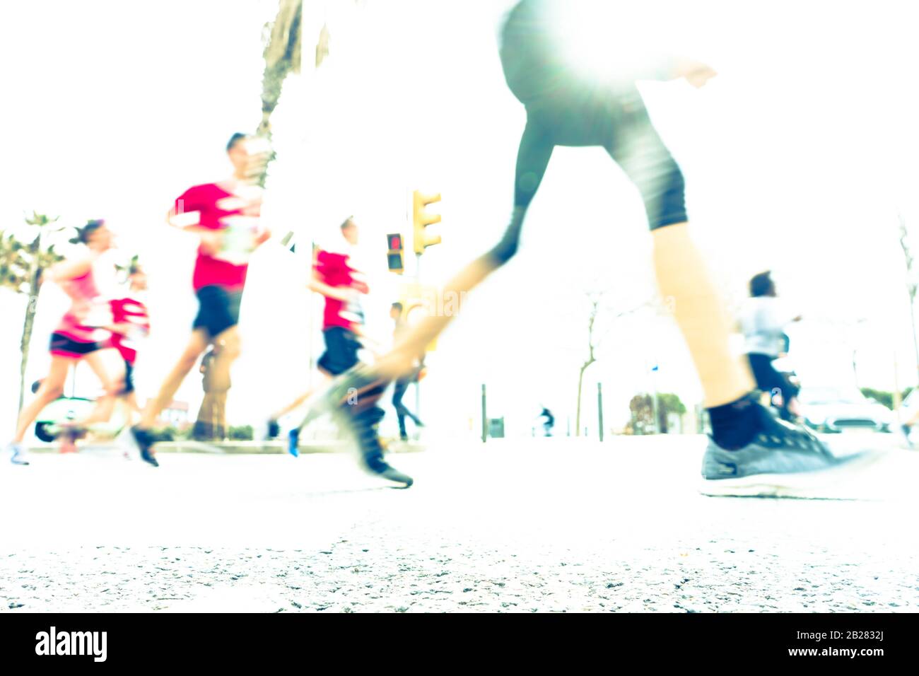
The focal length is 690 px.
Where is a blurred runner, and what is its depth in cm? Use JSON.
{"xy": [216, 271], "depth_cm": 334.7}
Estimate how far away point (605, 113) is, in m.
3.276
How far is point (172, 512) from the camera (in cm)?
386.1
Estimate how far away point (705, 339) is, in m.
3.386
